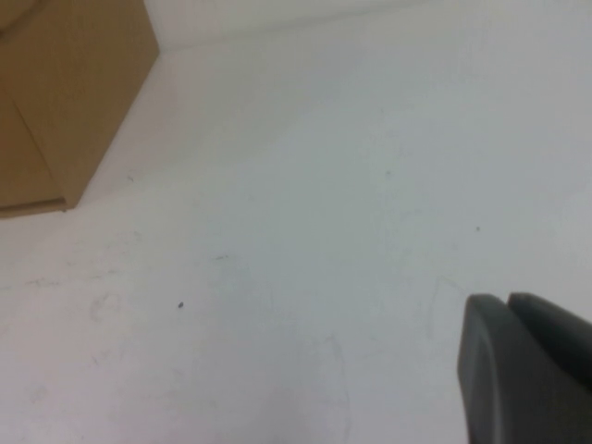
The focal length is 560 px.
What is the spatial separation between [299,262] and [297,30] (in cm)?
43.3

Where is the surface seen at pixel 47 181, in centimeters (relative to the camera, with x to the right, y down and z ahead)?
(-19.1, -3.7, 44.7)

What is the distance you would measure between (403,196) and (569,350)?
31.1 centimetres

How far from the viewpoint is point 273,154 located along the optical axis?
18.72 inches

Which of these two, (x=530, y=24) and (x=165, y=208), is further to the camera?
(x=530, y=24)

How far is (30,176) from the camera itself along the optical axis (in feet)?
1.455

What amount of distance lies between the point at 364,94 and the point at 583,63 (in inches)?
7.46

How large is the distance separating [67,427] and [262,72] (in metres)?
0.435

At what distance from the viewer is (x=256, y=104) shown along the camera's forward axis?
56.1cm

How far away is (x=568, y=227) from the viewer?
0.338 m

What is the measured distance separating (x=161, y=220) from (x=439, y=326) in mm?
230

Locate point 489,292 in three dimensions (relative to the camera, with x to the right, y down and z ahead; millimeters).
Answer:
(111, 36, 311)

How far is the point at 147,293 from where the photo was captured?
36.9 centimetres

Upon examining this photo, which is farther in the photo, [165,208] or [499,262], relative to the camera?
[165,208]

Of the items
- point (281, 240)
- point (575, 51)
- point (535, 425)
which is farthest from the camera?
point (575, 51)

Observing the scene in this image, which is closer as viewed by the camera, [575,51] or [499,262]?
[499,262]

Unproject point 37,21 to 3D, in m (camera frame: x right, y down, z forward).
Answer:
(-0.196, -0.162, 0.440)

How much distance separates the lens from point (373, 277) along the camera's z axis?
0.337 metres

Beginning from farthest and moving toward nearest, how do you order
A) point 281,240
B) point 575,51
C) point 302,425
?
point 575,51 → point 281,240 → point 302,425

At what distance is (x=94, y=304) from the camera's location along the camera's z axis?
370mm

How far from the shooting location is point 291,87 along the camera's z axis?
57.4 cm

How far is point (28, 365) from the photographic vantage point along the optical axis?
1.110ft

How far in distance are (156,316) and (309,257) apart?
0.103 metres
